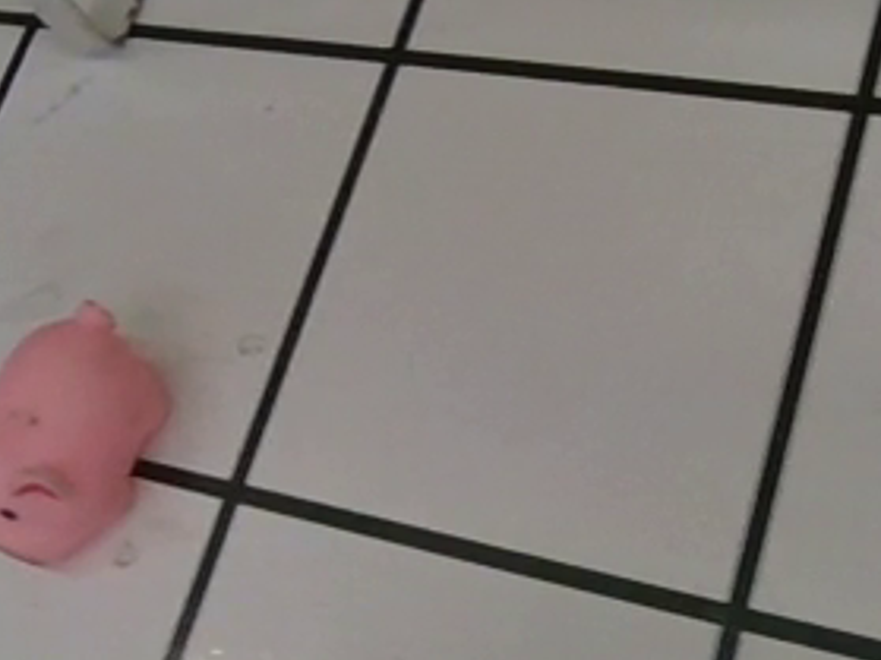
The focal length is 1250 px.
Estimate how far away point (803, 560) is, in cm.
20.9
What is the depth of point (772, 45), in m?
0.24
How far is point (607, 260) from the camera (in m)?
0.24
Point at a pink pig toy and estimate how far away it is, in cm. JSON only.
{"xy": [64, 424], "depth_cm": 23.1}
